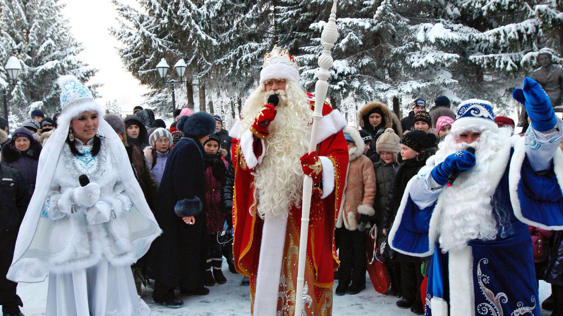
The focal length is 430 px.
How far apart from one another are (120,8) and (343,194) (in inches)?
771

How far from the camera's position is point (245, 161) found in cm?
332

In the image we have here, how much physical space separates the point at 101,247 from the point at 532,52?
560 inches

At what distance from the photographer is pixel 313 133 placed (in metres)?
2.89

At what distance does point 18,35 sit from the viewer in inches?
1017

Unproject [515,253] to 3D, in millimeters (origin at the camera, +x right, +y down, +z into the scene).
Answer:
(1440, 590, 2627)

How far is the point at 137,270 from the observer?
16.6 feet

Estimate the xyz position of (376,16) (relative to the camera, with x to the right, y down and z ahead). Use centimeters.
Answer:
(331, -493, 1478)

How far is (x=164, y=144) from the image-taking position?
229 inches

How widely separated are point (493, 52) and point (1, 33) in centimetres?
2644

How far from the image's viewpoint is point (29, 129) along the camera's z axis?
26.2 ft

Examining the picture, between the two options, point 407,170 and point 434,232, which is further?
point 407,170

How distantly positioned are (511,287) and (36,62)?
29617mm

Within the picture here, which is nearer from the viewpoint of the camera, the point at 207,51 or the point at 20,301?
the point at 20,301

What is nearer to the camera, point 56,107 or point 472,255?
point 472,255

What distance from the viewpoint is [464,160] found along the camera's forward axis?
2592 mm

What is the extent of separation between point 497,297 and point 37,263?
10.8ft

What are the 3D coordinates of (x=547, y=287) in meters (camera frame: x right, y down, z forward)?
(3.32, 1.62, 5.32)

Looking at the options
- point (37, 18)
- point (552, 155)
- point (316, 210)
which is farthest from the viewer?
point (37, 18)

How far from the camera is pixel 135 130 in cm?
617

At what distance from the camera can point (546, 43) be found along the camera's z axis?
46.1 ft

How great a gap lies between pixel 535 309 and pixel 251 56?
710 inches

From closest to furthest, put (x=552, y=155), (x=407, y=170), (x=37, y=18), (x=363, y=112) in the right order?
1. (x=552, y=155)
2. (x=407, y=170)
3. (x=363, y=112)
4. (x=37, y=18)
